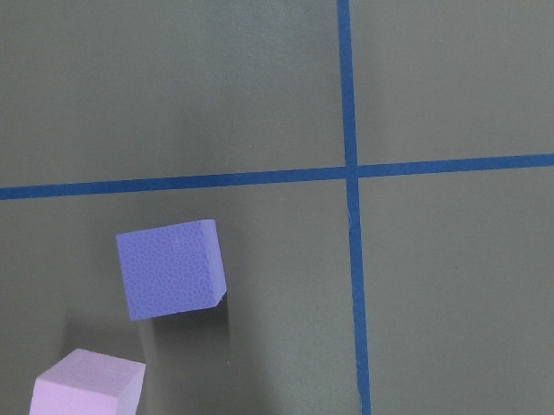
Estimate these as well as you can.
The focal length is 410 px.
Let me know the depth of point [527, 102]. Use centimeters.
33.6 centimeters.
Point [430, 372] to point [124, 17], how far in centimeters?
38.8 centimeters.
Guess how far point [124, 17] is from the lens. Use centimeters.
34.1 centimeters.
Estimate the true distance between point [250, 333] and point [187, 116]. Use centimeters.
18.8 centimeters.
